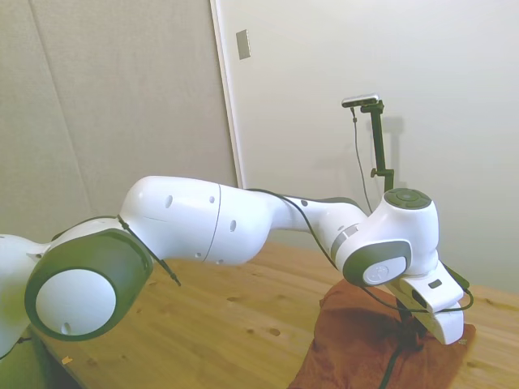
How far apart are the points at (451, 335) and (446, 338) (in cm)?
0.8
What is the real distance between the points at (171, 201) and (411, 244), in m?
0.356
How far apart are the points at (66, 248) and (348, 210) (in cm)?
42.0
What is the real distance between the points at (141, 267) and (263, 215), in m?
0.162
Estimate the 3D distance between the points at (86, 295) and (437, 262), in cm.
50.5
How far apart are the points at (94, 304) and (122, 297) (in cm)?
2.7
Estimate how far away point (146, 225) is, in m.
0.378
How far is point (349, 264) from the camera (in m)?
0.485
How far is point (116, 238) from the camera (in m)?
0.347
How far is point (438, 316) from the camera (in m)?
0.509
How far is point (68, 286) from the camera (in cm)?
30.6
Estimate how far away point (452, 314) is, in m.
0.509
